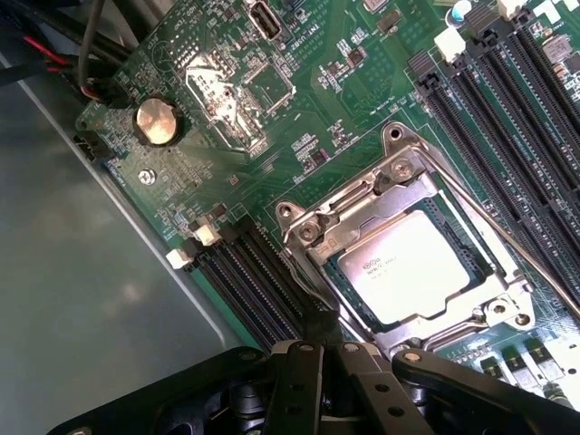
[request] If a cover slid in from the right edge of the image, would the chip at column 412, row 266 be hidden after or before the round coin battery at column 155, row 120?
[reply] Before
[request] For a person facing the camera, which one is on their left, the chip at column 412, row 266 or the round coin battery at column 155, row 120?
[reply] The chip
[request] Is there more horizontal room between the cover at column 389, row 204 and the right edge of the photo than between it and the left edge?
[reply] No
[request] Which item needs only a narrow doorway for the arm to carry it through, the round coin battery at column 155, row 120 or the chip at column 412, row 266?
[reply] The round coin battery
